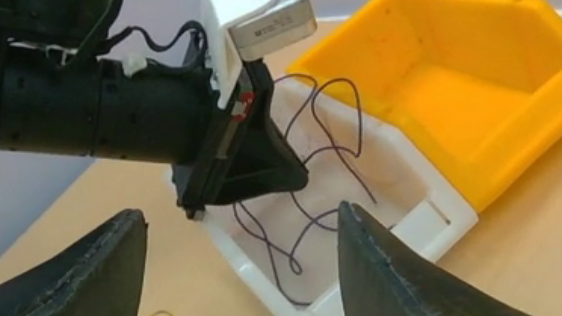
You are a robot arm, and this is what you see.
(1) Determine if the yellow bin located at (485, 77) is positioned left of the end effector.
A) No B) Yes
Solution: A
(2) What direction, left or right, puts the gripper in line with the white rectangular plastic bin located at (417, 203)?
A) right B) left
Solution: A
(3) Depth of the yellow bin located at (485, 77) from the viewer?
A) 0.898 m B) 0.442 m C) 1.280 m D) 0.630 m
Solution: B
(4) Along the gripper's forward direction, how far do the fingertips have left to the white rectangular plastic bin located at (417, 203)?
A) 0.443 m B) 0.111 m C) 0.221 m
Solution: B
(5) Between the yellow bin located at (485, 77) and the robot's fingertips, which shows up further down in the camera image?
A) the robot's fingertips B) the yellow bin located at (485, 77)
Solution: A
